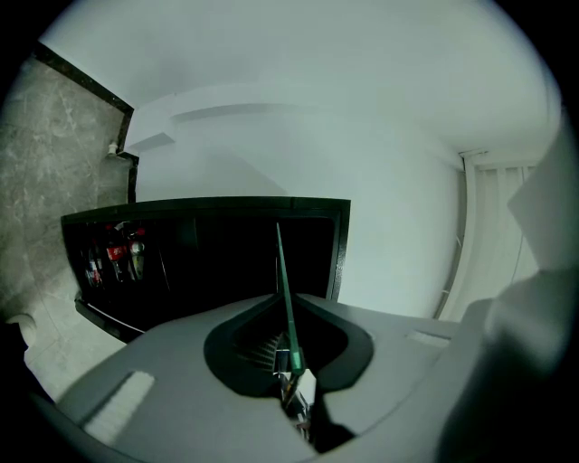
How far does the fridge near x=209, y=243 sit from the surface at x=406, y=264 (mm)? Roughly is fine.
1200
How far away from the viewer does the surface at x=264, y=110 sit (mm)? Roughly is fine.
513
Estimate the camera's range to the fridge near x=209, y=243. (Unit: mm) Roughly is fine.
506
Measure how much further back the surface at x=406, y=264 is relative to the surface at x=220, y=127. (Unit: mm) Roughly is fine.
263
Estimate the distance that separates the surface at x=326, y=209 and the surface at x=264, y=110. (Unit: mm) Roughly is fine.
614
